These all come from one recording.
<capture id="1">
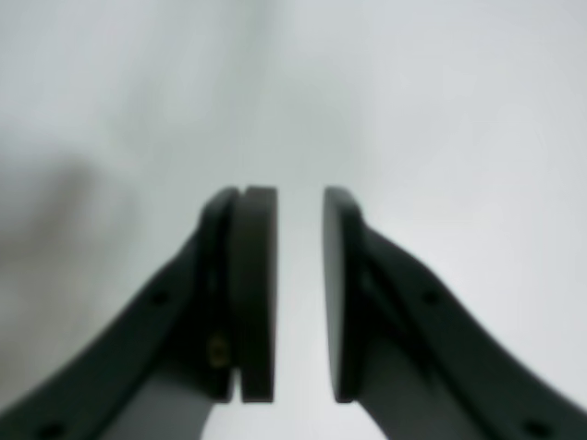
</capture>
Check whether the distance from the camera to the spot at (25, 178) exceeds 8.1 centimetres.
yes
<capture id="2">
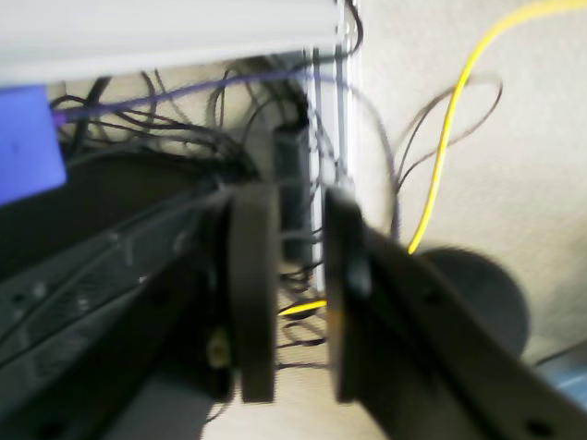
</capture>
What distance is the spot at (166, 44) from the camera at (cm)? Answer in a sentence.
The spot at (166, 44) appears at a camera distance of 30.5 centimetres.
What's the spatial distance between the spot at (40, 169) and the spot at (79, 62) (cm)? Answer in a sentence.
The segment joining the spot at (40, 169) and the spot at (79, 62) has a length of 6.1 centimetres.
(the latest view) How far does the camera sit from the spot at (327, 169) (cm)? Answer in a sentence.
The spot at (327, 169) sits 71.5 centimetres from the camera.
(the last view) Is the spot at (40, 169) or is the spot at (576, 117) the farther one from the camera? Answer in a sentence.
Of the two, the spot at (40, 169) and the spot at (576, 117), the farther is the spot at (576, 117).
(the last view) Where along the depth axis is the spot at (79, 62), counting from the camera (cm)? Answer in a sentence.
The distance from the camera to the spot at (79, 62) comes out to 24.6 centimetres.
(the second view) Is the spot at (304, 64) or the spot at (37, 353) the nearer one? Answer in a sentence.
Of the spot at (304, 64) and the spot at (37, 353), nearest the camera position is the spot at (37, 353).
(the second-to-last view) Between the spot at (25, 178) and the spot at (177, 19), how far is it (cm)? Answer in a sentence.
The spot at (177, 19) and the spot at (25, 178) are 8.5 centimetres apart.
